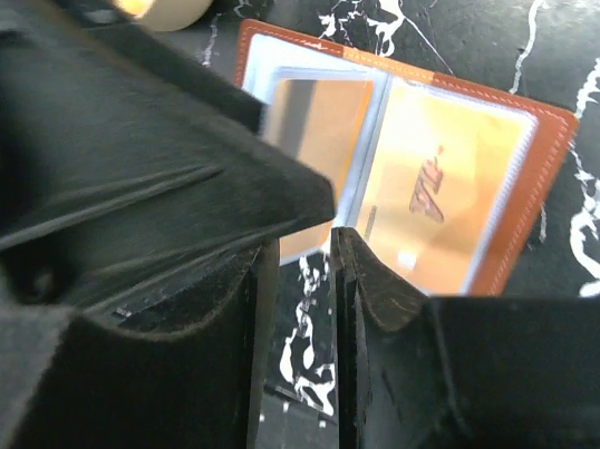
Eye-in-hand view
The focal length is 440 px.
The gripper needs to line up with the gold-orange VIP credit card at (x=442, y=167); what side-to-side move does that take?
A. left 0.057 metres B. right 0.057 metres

B

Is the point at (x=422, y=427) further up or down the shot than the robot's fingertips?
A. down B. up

A

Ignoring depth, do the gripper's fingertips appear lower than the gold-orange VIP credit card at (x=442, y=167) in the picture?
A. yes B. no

A

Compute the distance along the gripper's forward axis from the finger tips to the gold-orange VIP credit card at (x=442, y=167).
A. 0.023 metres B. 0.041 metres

B

